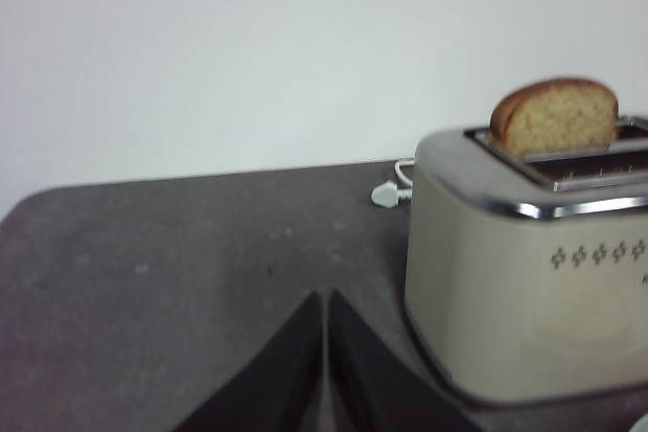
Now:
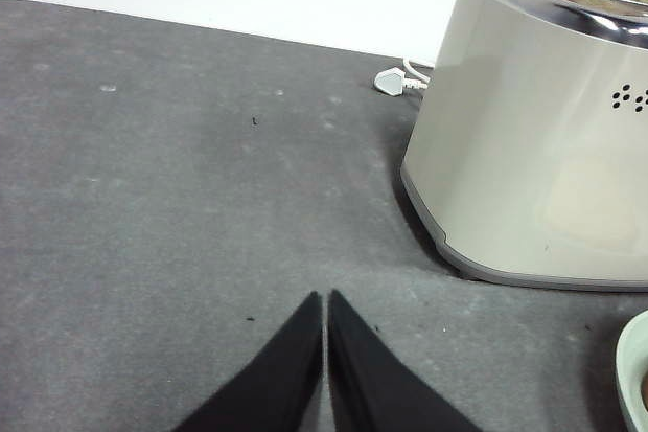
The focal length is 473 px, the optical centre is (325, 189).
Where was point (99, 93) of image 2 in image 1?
[135, 275]
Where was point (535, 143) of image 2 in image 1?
[500, 301]
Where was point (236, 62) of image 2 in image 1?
[247, 206]
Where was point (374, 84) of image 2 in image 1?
[372, 200]
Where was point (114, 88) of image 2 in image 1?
[146, 266]
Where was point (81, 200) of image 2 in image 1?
[135, 399]
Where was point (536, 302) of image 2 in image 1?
[546, 420]
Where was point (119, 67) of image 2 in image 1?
[148, 241]
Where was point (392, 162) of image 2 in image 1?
[397, 287]
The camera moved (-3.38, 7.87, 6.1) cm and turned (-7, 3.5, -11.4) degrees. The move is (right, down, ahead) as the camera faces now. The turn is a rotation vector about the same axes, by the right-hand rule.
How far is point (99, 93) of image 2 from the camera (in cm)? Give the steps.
In image 1: (135, 275)
Lens distortion: small
With the camera's turn undone = (135, 275) rotated by (7, -3.5, 11.4) degrees = (95, 176)
Parallax in y = 176 - 93 = 83 px
Pixels from centre = 176 - 189 = -13 px
Depth = (focal length × move down - pixels from centre × move ahead) / parallax = (473 × 7.87 - (-13) × 6.1) / 83 = (3722.51 - (-79.3)) / 83 = 3801.81 / 83 = 45.8 cm
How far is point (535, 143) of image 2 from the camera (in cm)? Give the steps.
In image 1: (500, 301)
Lens distortion: small
With the camera's turn undone = (500, 301) rotated by (7, -3.5, 11.4) degrees = (445, 268)
Parallax in y = 268 - 143 = 125 px
Pixels from centre = 268 - 189 = 79 px
Depth = (focal length × move down - pixels from centre × move ahead) / parallax = (473 × 7.87 - 79 × 6.1) / 125 = (3722.51 - 481.9) / 125 = 3240.61 / 125 = 25.9 cm
